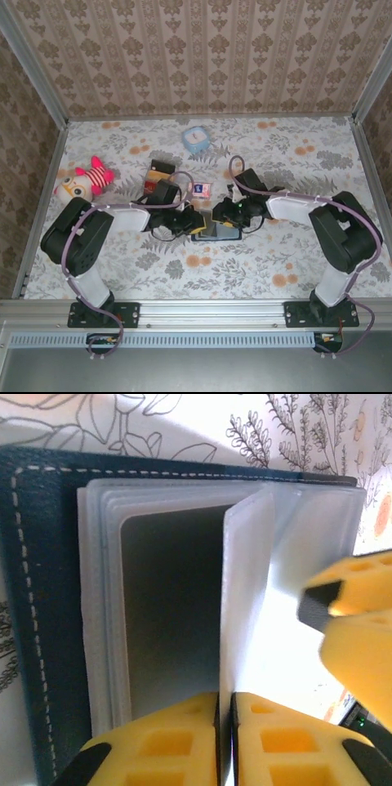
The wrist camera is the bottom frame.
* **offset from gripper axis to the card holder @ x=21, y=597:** 41 millimeters left / 43 millimeters up
